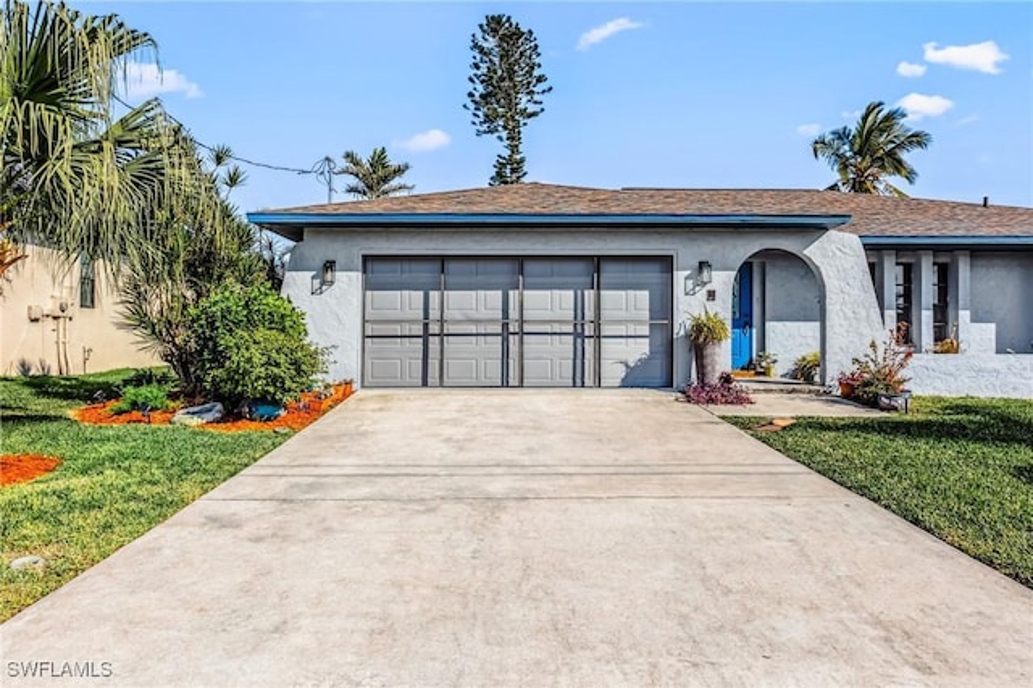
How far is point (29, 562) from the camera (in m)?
3.82
